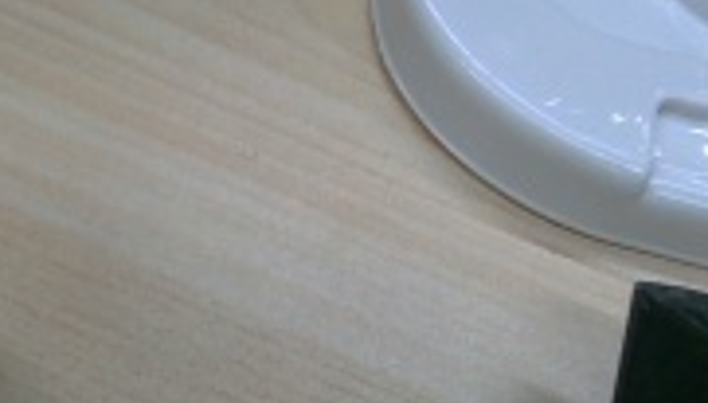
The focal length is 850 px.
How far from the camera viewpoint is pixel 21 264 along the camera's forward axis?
10.6cm

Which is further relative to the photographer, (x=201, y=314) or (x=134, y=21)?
(x=134, y=21)

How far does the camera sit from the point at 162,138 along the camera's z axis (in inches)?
4.77

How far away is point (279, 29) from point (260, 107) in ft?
0.053

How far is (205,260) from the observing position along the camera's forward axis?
0.366 ft

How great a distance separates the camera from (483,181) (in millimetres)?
125

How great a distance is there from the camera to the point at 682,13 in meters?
0.139

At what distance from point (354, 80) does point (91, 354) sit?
5.8 centimetres

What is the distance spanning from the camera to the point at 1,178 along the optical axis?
0.113m

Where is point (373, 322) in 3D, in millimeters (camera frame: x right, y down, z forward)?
(2, 16, 111)

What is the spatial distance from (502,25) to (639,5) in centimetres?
2.6

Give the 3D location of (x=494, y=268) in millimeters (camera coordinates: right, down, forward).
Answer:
(18, 9, 118)

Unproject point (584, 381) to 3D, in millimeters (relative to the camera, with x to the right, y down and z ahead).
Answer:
(28, 22, 111)

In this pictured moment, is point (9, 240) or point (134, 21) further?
point (134, 21)

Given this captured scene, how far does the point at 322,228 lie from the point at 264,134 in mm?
17

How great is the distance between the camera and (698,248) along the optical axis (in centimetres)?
12.1

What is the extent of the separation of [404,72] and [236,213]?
0.033 metres

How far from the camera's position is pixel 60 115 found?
4.74 inches

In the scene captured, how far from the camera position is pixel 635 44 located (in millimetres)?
127
